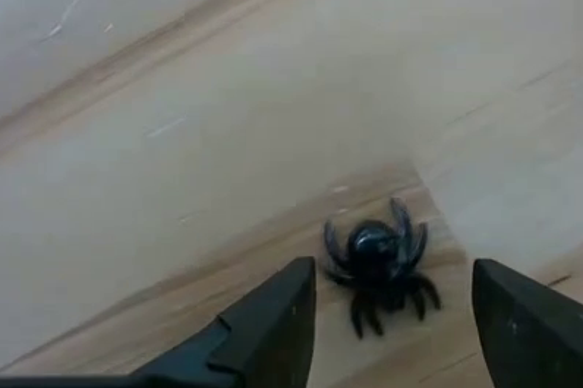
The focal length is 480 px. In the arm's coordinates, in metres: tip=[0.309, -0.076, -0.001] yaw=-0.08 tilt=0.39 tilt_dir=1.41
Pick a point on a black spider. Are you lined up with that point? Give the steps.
Black spider: pixel (378, 262)
Going straight down, the gripper lands at: (392, 274)
Offset right in the image ~ -0.003 m
Offset up in the image ~ 0.003 m
Image right, in the arm's axes = (cos(yaw), sin(yaw)) = (cos(-0.08), sin(-0.08)) = (0.997, -0.080)
Image up, in the arm's axes = (-sin(yaw), cos(yaw)) = (0.080, 0.997)
Move = offset right * image right + offset up * image up = -0.003 * (0.997, -0.080) + 0.003 * (0.080, 0.997) = (-0.003, 0.003) m
Goal = tip + move = (0.309, -0.076) + (-0.003, 0.003) = (0.306, -0.073) m
Distance to move = sqrt((-0.003)**2 + 0.003**2) = 0.004 m
Lined up (within 0.02 m)? 0.004 < 0.02, so yes
